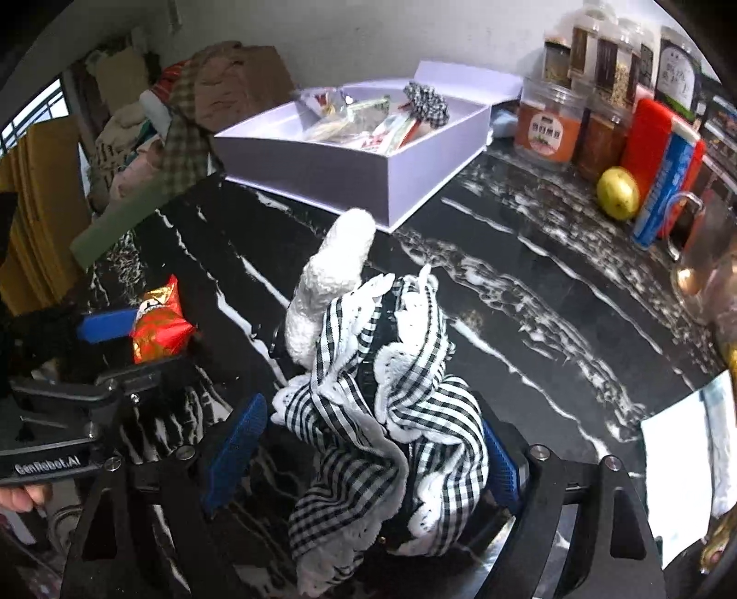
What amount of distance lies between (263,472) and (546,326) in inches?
6.51

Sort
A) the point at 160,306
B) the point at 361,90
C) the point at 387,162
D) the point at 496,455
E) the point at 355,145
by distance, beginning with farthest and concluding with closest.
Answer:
the point at 361,90
the point at 355,145
the point at 387,162
the point at 160,306
the point at 496,455

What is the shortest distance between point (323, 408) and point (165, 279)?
0.606 ft

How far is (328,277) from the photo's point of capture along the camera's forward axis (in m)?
0.095

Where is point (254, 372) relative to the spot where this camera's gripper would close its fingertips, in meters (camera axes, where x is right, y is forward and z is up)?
(-0.057, 0.006, 0.007)

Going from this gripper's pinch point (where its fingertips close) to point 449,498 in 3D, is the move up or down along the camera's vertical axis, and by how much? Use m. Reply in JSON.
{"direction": "down", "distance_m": 0.019}

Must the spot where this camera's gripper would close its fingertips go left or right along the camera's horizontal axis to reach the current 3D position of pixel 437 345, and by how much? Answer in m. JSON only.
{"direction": "right", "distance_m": 0.022}

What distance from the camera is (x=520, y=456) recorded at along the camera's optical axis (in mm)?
67

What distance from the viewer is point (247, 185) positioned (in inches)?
10.14

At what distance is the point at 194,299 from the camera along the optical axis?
0.553ft

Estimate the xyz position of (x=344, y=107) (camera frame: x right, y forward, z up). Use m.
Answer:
(-0.025, 0.292, 0.266)

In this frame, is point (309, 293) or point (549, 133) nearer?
point (309, 293)

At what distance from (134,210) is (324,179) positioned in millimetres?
933

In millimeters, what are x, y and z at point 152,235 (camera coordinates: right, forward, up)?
(-222, 228, 83)

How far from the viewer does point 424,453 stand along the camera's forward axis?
0.250 feet

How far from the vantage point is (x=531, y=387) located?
0.120 m

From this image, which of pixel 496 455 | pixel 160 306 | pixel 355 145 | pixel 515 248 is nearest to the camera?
pixel 496 455

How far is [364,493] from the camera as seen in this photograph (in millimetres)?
72

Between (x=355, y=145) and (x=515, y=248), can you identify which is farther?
(x=355, y=145)

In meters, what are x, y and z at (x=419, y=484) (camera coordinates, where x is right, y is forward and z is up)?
(0.016, 0.072, -0.050)

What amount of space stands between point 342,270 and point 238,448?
2.76 inches

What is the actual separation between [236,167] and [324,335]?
25.5 cm

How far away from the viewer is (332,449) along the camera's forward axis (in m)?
0.085

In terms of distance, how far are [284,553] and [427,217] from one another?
0.223 metres

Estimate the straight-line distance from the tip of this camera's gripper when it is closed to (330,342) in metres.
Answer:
0.049

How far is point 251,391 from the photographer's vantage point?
130 mm

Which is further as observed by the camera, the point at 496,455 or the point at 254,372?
the point at 254,372
